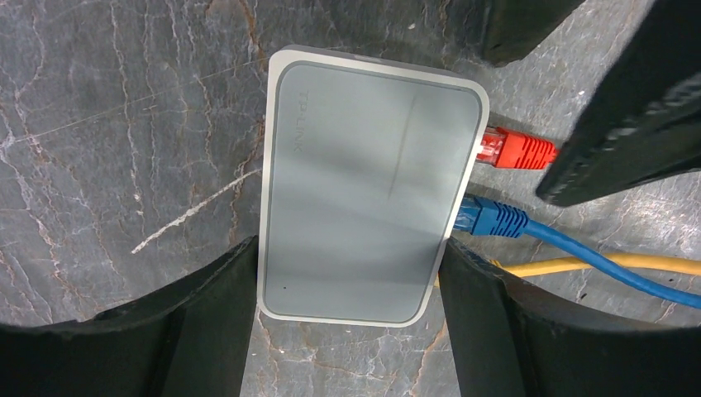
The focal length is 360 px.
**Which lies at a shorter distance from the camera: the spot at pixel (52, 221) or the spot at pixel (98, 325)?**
spot at pixel (98, 325)

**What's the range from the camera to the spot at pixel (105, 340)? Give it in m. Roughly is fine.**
0.05

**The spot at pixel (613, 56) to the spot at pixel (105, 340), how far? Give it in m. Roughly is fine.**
0.17

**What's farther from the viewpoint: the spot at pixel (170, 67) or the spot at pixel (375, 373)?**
spot at pixel (375, 373)

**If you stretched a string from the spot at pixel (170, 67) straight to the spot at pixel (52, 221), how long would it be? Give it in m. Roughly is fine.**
0.08

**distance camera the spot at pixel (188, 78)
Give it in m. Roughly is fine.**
0.12

